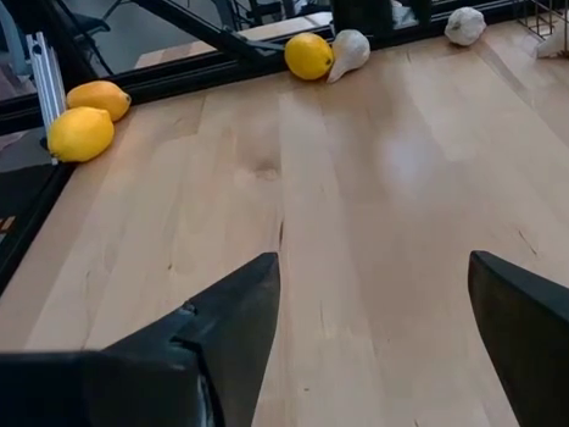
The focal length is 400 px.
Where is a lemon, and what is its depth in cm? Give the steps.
Pixel: (83, 127)
Endpoints: (81, 107), (81, 161)
Size in the image = 161 - 107 = 54 px
Actual size ≈ 5.7 cm
Depth = focal length * actual size / size in the image = 400 * 5.7 / 54 = 42.2 cm
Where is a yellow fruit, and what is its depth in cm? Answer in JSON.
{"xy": [99, 95], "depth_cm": 45.7}
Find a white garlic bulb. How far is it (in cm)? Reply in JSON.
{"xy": [351, 43], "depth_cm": 45.6}
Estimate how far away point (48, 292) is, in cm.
29.9
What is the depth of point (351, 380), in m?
0.213
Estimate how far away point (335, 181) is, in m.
0.336
